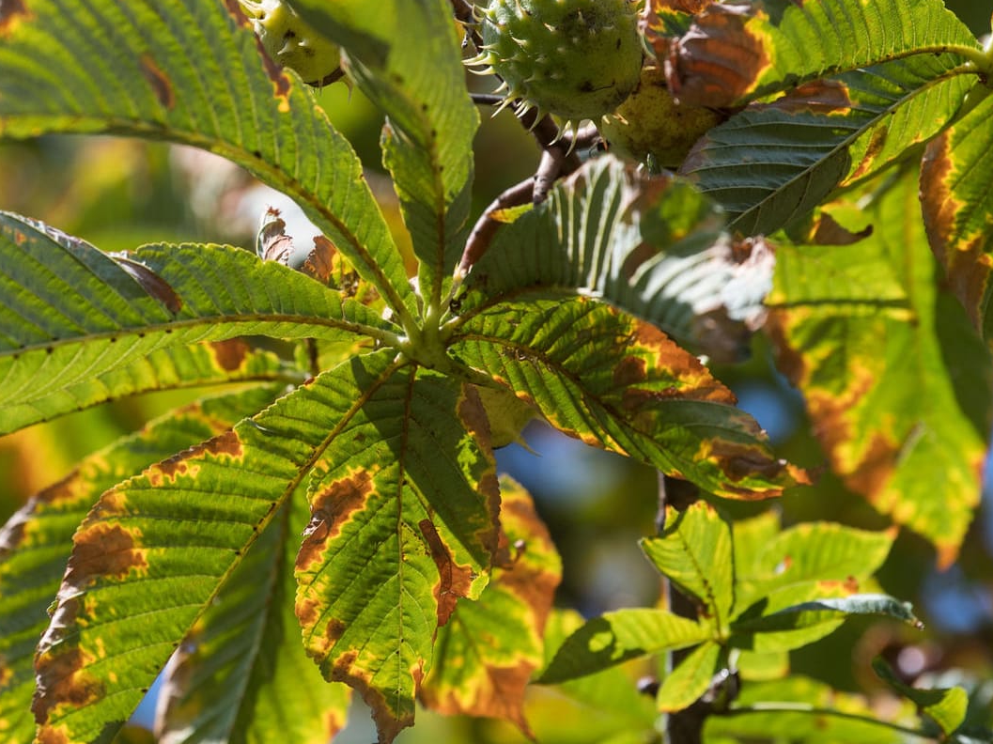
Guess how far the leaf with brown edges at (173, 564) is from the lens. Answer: Its depth is about 60.6cm.
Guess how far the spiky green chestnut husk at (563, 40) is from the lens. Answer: Its depth is about 61.4cm.
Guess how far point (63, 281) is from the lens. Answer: Its depth is about 55.5cm.
